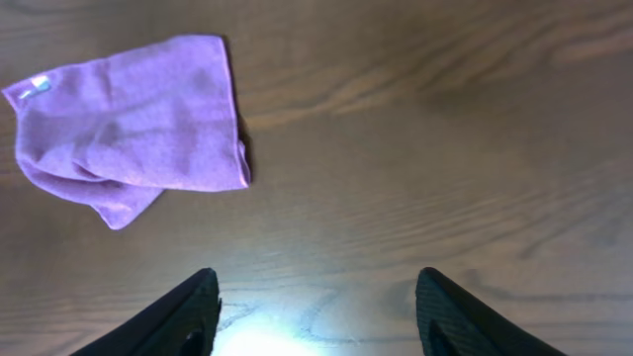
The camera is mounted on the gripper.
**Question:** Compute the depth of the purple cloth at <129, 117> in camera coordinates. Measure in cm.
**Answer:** 34.7 centimetres

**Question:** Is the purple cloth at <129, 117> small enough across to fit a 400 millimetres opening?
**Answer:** yes

